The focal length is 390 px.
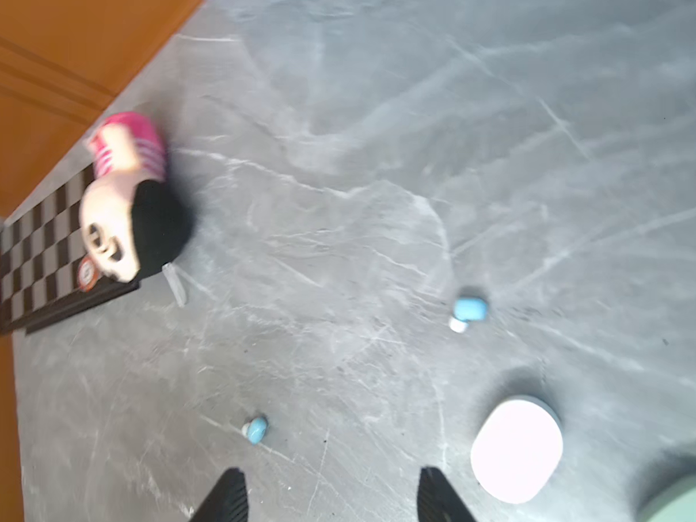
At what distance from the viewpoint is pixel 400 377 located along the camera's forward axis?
29.5cm

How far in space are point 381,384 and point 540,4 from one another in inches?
10.83

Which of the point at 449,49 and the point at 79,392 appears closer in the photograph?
the point at 449,49

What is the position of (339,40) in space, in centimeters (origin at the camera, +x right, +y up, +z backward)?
(-0.8, 18.6, -35.1)

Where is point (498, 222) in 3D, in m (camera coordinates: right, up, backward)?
(0.103, 0.025, -0.271)

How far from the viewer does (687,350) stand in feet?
0.714

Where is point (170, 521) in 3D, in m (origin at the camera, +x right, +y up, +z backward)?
(-0.192, -0.263, -0.406)

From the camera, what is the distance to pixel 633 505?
0.222 meters

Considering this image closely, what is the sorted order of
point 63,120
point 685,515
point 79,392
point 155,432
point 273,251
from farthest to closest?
1. point 63,120
2. point 79,392
3. point 155,432
4. point 273,251
5. point 685,515

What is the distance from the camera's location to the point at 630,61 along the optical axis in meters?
0.242

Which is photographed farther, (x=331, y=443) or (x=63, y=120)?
(x=63, y=120)

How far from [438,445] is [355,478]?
0.250 ft

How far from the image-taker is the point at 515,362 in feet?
0.846

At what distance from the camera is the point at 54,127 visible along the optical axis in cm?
57.7

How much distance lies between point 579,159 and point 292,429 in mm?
292

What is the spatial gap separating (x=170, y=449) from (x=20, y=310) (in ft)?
1.107

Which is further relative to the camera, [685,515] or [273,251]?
[273,251]

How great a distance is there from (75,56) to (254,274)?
38.7cm

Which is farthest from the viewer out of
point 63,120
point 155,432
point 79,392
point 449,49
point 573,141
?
point 63,120

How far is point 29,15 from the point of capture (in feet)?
1.409

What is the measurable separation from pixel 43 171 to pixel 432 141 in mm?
691

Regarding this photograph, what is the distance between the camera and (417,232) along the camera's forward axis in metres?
0.299

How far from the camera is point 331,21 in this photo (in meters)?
0.357
